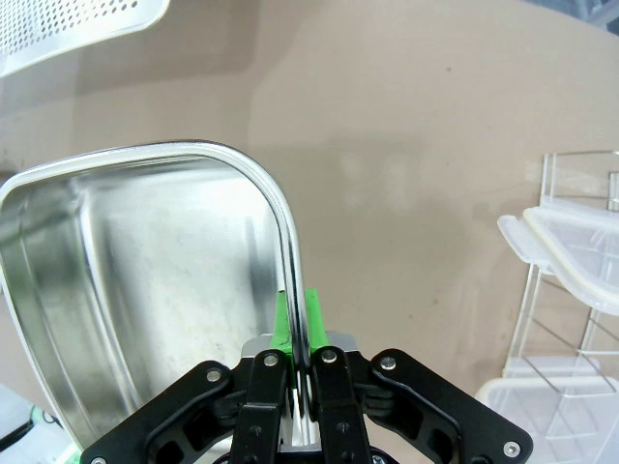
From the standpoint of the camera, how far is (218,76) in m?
0.306

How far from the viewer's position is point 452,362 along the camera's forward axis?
308mm

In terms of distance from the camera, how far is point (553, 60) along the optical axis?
25.3 centimetres

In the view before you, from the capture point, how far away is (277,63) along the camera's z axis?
11.66 inches

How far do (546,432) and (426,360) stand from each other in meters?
0.198

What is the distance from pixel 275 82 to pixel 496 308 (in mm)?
293

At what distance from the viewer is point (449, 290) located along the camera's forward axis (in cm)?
30.0

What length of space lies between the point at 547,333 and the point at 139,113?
0.476 metres

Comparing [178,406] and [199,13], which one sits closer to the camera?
[178,406]

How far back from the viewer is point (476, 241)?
29.1 centimetres

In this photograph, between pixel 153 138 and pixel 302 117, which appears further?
pixel 153 138

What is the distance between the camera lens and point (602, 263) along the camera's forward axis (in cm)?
26.7

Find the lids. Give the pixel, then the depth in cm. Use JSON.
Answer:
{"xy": [570, 262], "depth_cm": 16.4}

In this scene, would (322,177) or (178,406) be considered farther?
(322,177)

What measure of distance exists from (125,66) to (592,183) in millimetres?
502

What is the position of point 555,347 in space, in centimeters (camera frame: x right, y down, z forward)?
(25.2, 11.2, 28.7)

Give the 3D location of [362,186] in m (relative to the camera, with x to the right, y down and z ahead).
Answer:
(0.045, -0.045, 0.300)

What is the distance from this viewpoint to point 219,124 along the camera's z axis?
12.31 inches
